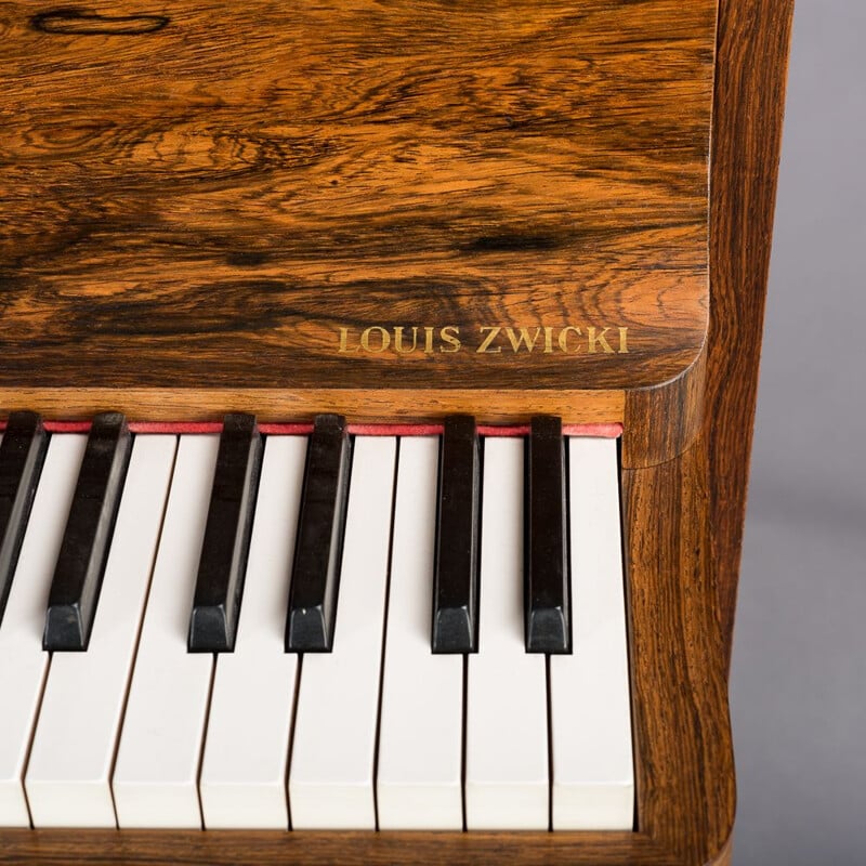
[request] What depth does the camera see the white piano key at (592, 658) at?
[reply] 0.672 meters
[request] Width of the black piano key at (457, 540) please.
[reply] 0.012 meters
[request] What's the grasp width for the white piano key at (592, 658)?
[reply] 0.022 meters
